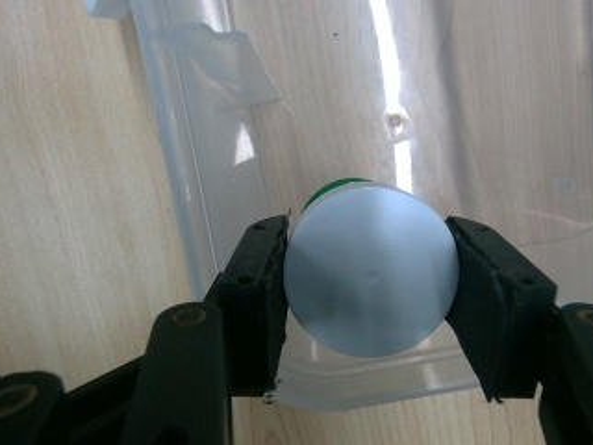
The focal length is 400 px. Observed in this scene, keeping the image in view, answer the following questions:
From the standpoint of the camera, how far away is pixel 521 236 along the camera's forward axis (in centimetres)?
19.4

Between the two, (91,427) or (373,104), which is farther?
(373,104)

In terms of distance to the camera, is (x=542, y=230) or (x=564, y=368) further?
(x=542, y=230)

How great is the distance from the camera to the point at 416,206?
3.40 inches

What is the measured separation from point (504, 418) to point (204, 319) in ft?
0.683

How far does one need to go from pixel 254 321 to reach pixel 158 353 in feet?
0.058

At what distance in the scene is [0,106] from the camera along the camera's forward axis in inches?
8.04

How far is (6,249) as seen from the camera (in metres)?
0.214

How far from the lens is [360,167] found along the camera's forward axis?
195 mm

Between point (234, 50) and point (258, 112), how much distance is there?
30 millimetres

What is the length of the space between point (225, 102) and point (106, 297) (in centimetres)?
11.5

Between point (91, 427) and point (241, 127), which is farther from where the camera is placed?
point (241, 127)

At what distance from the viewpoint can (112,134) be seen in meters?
0.202

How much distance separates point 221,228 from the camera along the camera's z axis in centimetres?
20.4

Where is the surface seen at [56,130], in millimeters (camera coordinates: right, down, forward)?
(-115, -44, 204)

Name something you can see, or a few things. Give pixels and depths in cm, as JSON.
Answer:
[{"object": "silver-ended cylinder", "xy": [369, 269], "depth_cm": 8.6}]

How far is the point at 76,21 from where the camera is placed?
19.6 cm

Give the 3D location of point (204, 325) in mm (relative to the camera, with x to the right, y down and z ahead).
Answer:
(-15, 17, 69)
